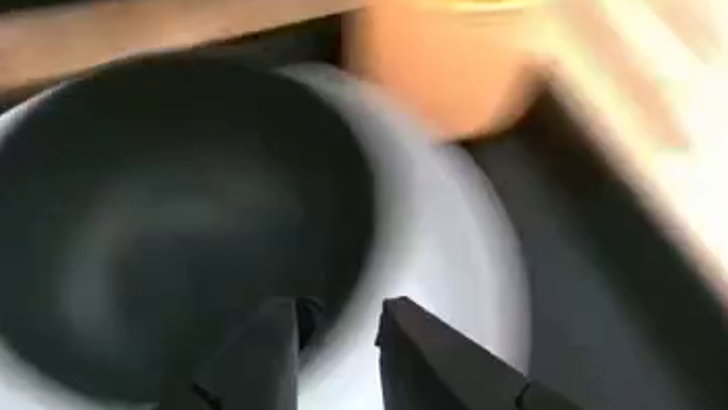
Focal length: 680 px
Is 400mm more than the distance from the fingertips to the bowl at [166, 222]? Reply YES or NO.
YES
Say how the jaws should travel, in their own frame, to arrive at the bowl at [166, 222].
59mm to the left, 41mm down, 157mm forward
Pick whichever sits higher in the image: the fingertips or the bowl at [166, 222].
the bowl at [166, 222]
